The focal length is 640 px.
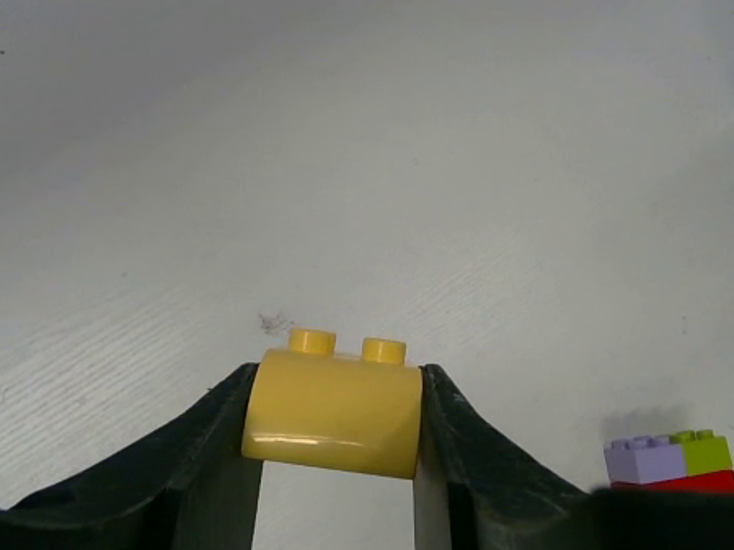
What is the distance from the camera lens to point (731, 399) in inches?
16.45

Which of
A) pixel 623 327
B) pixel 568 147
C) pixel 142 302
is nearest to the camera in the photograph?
pixel 142 302

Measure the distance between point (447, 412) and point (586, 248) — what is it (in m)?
0.343

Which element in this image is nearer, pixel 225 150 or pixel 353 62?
pixel 225 150

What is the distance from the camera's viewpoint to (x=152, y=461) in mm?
87

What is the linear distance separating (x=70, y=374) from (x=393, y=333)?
182 mm

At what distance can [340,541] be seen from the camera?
344mm

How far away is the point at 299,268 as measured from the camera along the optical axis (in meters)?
0.380

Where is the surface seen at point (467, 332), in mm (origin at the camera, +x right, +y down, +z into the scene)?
(61, 35, 392)

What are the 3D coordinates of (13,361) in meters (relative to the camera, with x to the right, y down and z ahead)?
(-0.189, 0.046, 0.334)

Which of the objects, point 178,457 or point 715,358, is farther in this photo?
point 715,358

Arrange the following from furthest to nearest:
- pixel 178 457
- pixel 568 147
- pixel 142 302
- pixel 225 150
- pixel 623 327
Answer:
pixel 568 147 > pixel 623 327 > pixel 225 150 > pixel 142 302 > pixel 178 457

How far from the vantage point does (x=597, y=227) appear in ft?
1.412

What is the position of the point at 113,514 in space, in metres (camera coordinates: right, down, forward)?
(-0.025, 0.023, 0.060)

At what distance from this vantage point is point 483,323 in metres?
0.396

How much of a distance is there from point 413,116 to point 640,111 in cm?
17.0

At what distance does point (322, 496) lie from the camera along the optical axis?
1.144 ft

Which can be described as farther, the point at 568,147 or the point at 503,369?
the point at 568,147

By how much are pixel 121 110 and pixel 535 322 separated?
0.285 m

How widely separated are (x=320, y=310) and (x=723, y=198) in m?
0.303

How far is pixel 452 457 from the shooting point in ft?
0.295

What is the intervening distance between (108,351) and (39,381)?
0.124 feet

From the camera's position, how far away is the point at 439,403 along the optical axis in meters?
0.115
